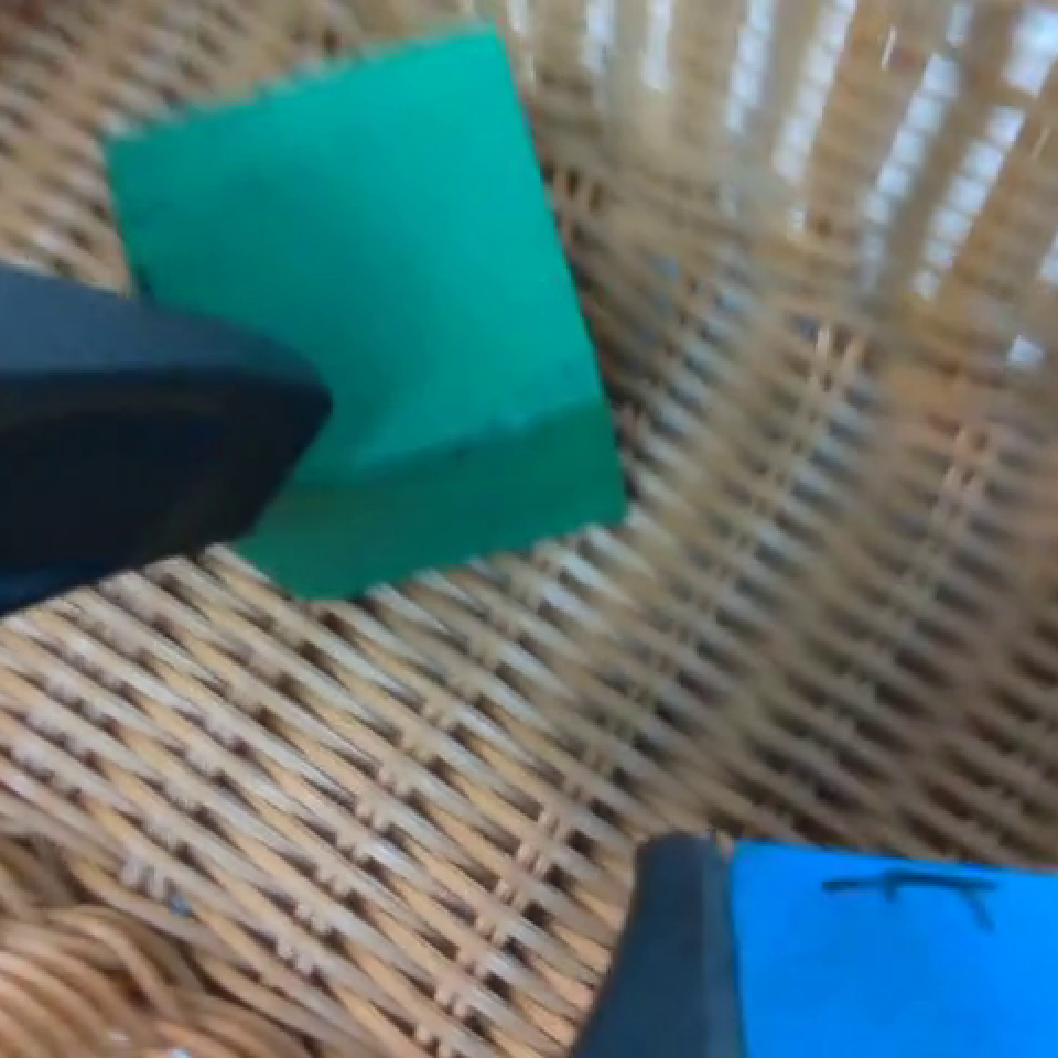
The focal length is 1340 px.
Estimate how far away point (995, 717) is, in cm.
18.8
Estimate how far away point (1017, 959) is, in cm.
13.2
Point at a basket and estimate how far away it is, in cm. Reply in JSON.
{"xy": [924, 265], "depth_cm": 18.8}
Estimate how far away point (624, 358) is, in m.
0.20
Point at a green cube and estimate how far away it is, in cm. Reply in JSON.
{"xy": [351, 214], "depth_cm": 15.5}
